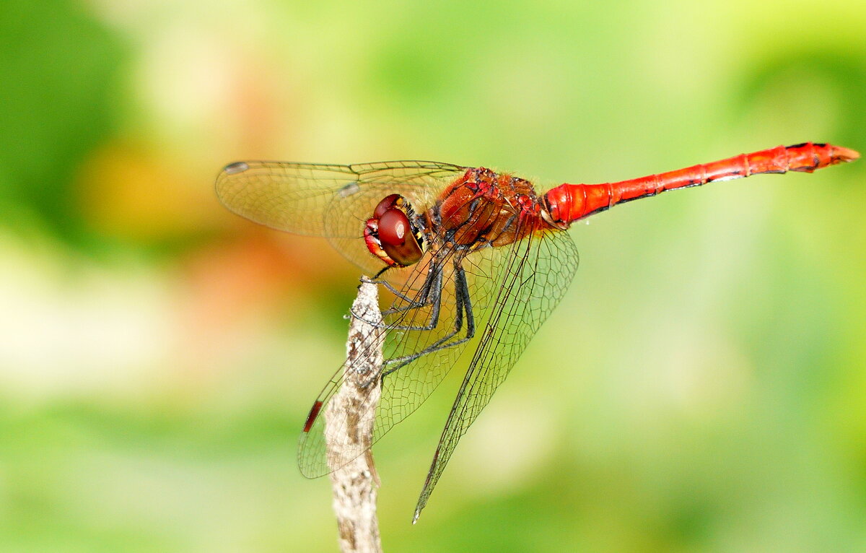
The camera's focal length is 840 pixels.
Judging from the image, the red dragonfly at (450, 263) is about 0.041 meters long.
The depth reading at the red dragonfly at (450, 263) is 0.053 meters.
